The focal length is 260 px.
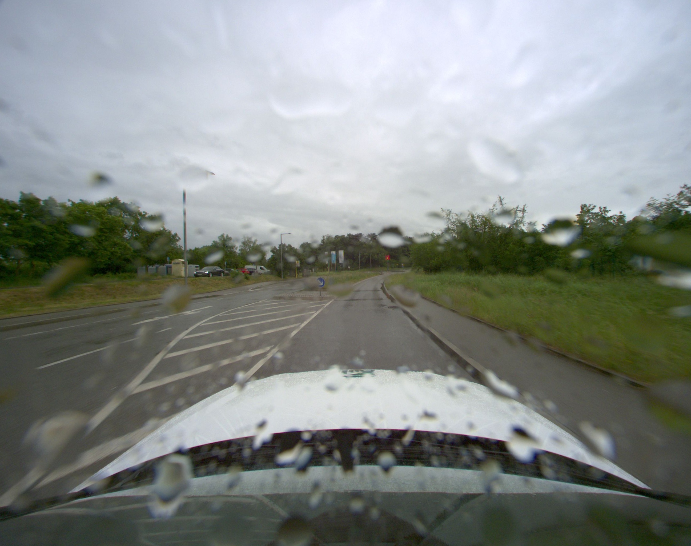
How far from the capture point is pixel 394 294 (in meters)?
16.3

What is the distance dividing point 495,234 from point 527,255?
4.50 metres

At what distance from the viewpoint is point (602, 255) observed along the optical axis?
1372 cm

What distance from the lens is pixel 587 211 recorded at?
25.1m

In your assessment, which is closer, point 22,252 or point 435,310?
point 435,310

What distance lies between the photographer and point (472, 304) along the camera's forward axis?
8559 mm

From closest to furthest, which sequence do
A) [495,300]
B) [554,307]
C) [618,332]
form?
[618,332]
[554,307]
[495,300]

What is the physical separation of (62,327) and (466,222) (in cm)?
3009

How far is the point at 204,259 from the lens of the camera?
5218 centimetres

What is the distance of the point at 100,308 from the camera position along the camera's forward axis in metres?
10.7

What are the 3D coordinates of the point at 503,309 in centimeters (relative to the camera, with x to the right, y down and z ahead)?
(375, 91, 635)

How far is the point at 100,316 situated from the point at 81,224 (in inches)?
664

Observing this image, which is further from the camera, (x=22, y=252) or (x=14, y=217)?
(x=22, y=252)

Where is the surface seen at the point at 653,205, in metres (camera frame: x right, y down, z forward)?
(16.66, -3.59, 14.22)

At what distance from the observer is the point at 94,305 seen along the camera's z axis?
11.3 meters

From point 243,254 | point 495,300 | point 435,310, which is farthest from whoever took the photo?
point 243,254

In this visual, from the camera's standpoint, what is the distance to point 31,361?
445 cm

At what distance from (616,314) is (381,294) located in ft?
43.1

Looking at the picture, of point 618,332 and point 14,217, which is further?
point 14,217

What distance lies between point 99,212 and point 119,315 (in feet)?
58.4

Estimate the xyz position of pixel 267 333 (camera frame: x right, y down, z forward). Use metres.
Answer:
(-2.01, 1.48, 6.27)

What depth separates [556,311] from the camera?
18.3 ft

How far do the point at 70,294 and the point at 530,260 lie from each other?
27.9 metres
